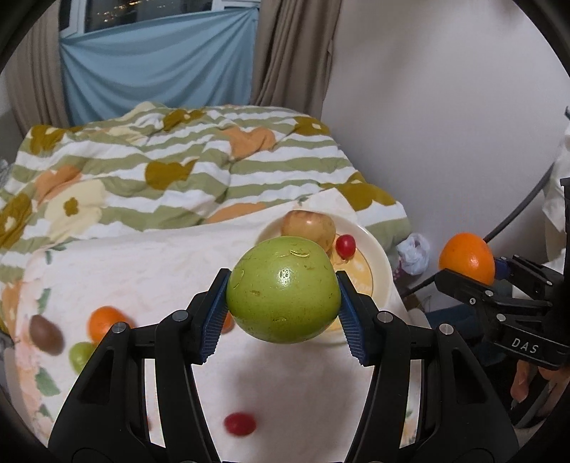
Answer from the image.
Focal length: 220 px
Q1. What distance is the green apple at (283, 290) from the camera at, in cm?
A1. 8.3

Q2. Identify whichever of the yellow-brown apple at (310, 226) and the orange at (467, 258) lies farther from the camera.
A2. yellow-brown apple

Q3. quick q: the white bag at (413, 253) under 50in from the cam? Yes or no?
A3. Yes.

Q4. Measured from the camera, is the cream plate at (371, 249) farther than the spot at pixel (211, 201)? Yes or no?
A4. No.

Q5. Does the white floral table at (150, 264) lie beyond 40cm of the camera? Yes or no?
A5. No.

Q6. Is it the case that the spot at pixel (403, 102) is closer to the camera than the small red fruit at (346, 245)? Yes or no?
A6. No.

